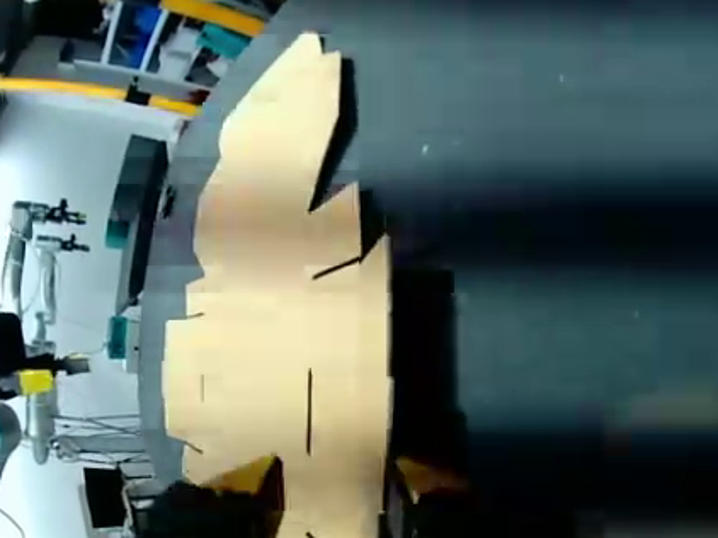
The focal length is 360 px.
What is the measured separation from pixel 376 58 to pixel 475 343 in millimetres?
169

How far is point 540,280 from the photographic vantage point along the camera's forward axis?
0.331 feet

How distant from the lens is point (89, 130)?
2496 millimetres

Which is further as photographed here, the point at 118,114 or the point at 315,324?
the point at 118,114

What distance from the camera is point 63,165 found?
7.618 ft

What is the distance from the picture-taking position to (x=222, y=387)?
0.845ft

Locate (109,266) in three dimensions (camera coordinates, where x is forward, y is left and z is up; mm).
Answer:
(2528, 2124, 97)

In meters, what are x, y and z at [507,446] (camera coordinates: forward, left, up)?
(0.095, -0.049, -0.054)

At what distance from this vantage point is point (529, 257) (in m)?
0.10

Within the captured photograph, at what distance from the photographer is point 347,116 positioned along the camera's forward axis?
0.20m

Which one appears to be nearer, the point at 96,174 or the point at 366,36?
the point at 366,36

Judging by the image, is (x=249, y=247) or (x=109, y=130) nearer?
(x=249, y=247)

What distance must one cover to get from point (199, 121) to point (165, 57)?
286.1cm

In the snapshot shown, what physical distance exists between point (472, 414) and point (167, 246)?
1.932 ft

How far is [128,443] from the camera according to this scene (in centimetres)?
145.4

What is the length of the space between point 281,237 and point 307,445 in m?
0.12

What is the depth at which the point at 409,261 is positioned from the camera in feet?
0.47
